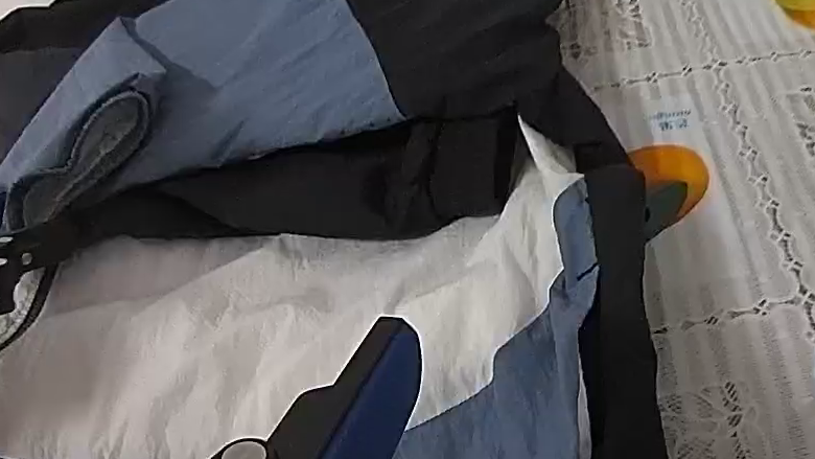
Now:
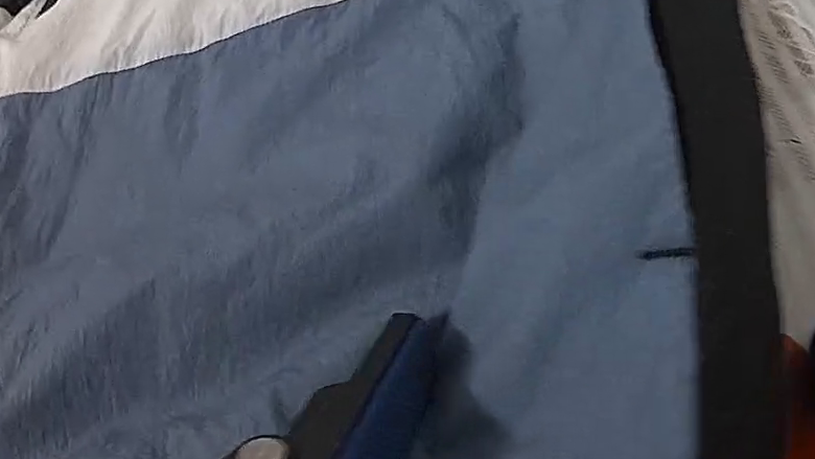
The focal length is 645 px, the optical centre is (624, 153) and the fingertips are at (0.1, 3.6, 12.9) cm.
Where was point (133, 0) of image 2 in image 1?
[110, 385]
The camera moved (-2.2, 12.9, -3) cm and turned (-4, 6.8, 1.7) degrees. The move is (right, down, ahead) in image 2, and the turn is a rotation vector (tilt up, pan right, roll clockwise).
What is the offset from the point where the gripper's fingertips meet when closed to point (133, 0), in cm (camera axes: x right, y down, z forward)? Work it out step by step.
Match in image 1: (110, 385)
Lens distortion: too large to triangulate
Estimated depth ≈ 17.6 cm
Right of the camera ≈ -17.6 cm
Down from the camera ≈ -5.5 cm
Offset = (right, down, depth) - fingertips = (-17.6, -5.5, 17.6) - (0.1, 3.6, 12.9) = (-17.7, -9.1, 4.7) cm
Would closing now pinch that exact spot? no
